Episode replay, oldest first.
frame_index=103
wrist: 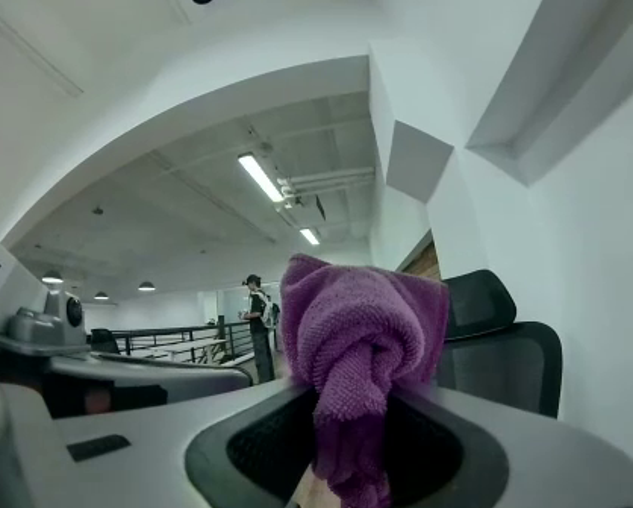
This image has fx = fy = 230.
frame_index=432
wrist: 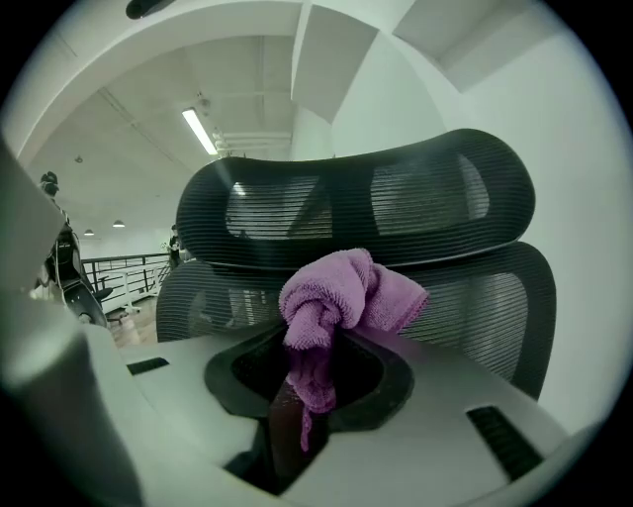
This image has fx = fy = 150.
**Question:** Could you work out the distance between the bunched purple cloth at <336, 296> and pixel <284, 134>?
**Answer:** About 290 cm

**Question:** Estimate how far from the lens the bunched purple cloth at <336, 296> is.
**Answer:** About 8 cm

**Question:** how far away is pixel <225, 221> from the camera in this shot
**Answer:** About 14 cm

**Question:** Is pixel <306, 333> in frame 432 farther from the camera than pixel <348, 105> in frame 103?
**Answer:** Nope

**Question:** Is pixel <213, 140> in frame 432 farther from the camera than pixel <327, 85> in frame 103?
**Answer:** Yep

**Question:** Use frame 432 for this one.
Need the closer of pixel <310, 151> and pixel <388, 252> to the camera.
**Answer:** Pixel <388, 252>

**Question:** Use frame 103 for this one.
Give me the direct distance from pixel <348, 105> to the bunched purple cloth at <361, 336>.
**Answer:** About 273 cm

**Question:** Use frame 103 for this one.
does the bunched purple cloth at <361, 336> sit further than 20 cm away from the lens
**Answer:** Nope

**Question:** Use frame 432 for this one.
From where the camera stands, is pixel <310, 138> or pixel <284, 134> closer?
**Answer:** Pixel <310, 138>

